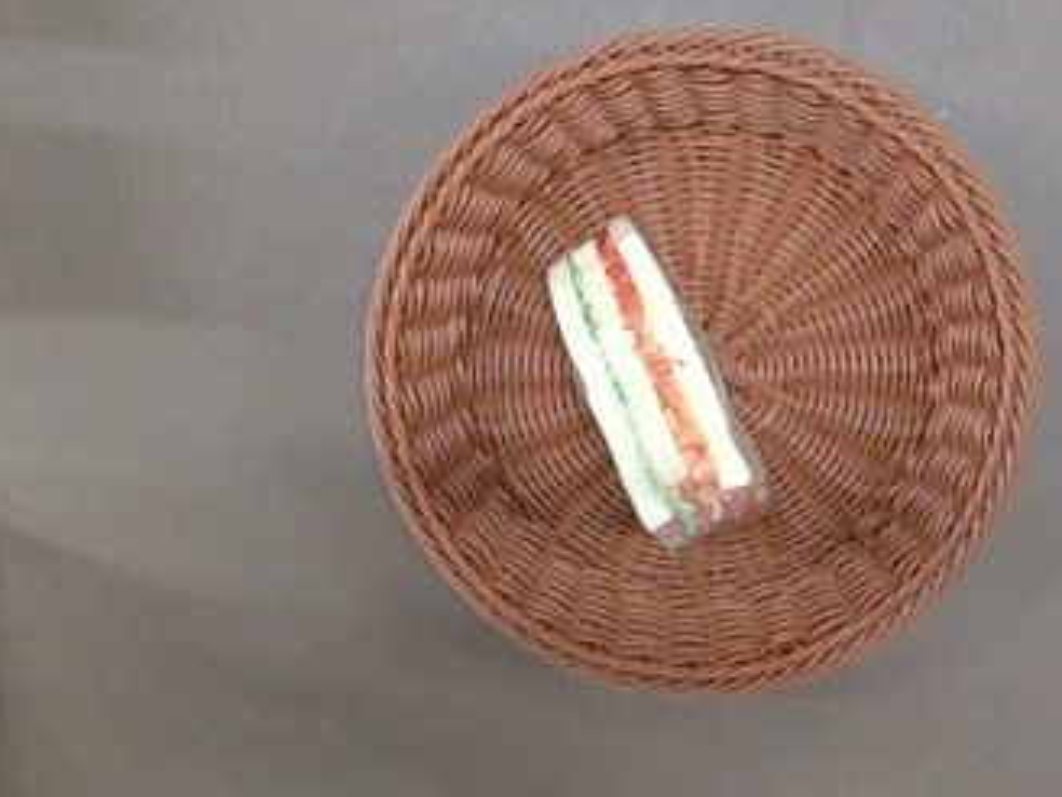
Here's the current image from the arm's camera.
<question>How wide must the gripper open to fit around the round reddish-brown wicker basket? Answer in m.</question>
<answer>about 0.293m</answer>
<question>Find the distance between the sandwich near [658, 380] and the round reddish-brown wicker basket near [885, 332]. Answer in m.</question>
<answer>about 0.133m</answer>
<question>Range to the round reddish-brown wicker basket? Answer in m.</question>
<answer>about 0.587m</answer>
